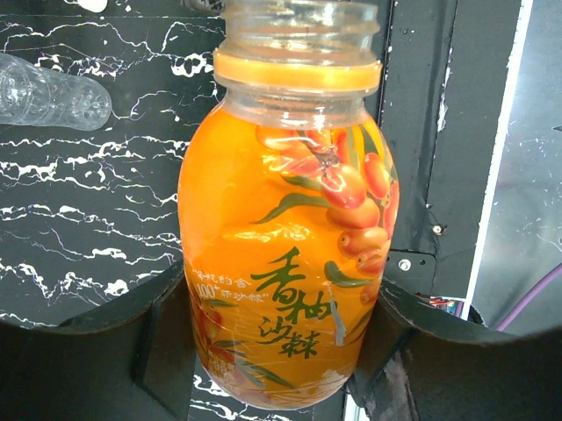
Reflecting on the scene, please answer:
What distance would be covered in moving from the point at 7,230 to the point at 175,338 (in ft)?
1.793

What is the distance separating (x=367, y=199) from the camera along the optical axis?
0.080 metres

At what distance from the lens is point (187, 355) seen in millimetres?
111

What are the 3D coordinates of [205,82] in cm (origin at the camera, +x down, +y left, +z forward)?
(-15.5, 9.1, 40.0)

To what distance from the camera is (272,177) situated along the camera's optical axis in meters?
0.075

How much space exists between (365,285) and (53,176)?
1.667ft

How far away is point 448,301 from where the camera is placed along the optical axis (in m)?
0.403

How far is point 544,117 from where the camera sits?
1.132 ft

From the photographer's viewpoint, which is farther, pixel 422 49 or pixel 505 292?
pixel 505 292

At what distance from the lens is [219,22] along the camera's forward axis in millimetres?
383

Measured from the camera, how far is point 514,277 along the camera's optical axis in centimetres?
38.5

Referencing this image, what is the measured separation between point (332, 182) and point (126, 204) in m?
0.437

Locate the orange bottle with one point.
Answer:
(281, 263)

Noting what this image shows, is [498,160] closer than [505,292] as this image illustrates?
Yes

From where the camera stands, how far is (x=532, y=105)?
13.57 inches

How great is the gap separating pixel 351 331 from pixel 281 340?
0.066 ft

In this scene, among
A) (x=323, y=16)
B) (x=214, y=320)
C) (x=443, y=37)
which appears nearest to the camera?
(x=323, y=16)

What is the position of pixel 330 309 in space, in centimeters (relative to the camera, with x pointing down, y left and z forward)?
(2.5, -1.3, 8.9)
